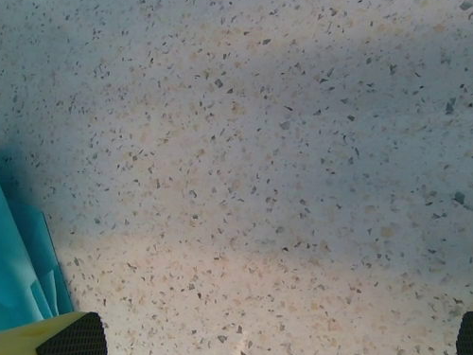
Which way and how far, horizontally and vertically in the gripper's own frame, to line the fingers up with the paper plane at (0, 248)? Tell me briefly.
Move 14.4 centimeters left and 3.7 centimeters down.
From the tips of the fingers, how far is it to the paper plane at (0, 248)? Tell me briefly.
Close to 17.3 centimeters.
